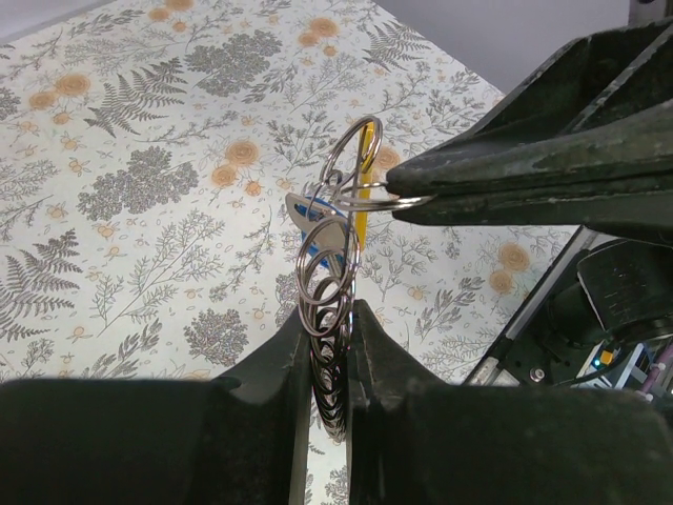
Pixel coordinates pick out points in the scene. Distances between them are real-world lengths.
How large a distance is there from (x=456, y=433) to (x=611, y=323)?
15.42 inches

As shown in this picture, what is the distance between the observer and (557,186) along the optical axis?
8.0cm

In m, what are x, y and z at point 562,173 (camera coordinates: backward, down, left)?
(-0.078, -0.016, -0.043)

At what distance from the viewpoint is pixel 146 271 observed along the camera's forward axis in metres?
0.423

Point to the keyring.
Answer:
(321, 282)

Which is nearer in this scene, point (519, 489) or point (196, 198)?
point (519, 489)

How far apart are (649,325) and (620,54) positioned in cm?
31.4

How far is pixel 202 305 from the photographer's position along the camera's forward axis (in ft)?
1.364

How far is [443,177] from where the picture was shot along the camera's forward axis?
0.273 feet

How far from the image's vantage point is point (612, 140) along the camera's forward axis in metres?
0.074

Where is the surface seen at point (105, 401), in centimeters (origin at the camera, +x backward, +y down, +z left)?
(-3.3, 1.2, 1.9)

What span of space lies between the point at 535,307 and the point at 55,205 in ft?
1.798

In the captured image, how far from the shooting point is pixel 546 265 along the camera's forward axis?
497 mm

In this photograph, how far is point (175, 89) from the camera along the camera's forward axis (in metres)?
0.537

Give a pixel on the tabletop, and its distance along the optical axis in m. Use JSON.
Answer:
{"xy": [137, 189], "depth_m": 0.464}

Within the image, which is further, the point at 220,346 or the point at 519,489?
the point at 220,346

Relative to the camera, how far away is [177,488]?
0.101 feet

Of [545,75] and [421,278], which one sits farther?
[421,278]

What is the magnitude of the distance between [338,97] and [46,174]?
37.2cm
